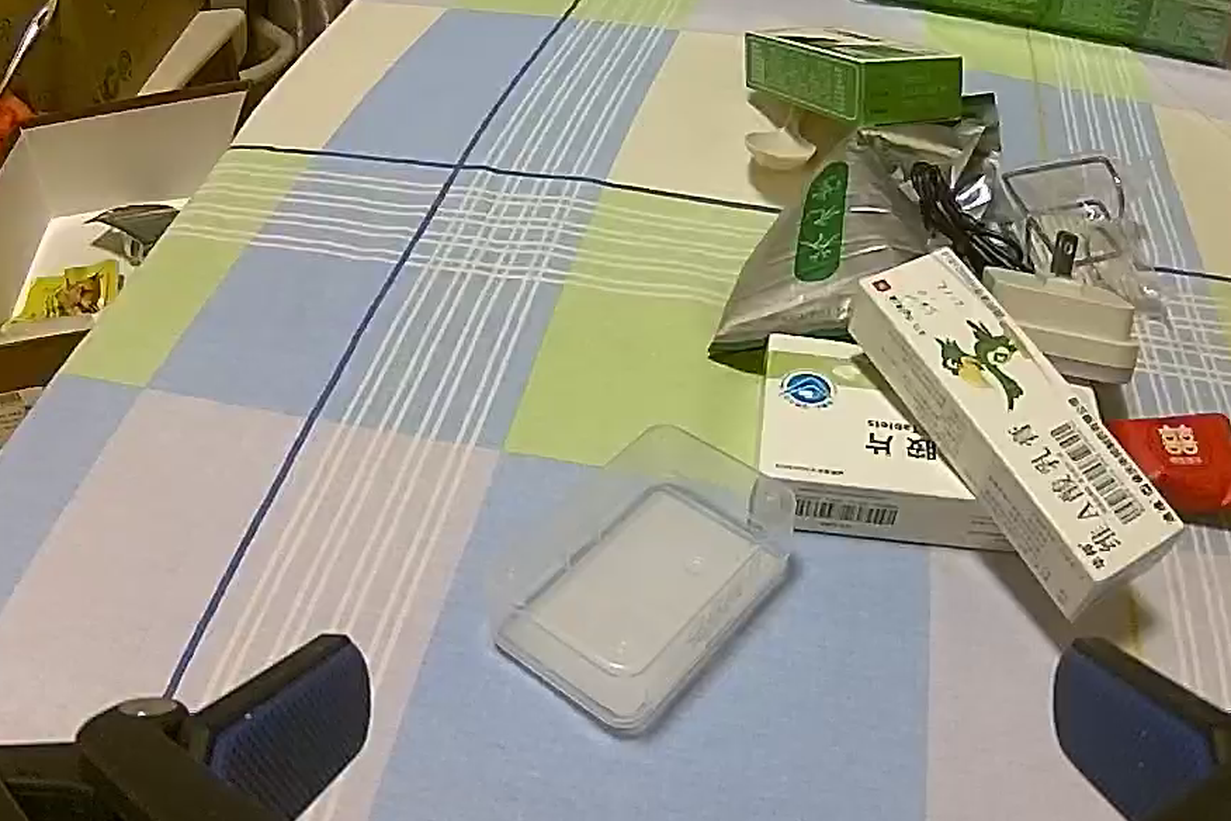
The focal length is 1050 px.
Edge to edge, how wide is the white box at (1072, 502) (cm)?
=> 4.4
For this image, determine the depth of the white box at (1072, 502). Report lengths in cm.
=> 29.2
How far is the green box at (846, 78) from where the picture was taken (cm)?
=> 45.0
